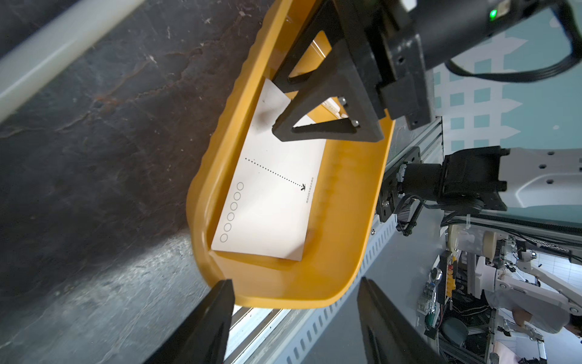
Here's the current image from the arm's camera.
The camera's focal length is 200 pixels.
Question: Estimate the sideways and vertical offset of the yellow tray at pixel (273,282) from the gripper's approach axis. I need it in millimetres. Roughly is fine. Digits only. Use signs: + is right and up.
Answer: -15, -44

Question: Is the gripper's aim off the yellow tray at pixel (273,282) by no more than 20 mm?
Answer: No.

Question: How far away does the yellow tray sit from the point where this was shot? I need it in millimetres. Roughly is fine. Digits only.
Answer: 149

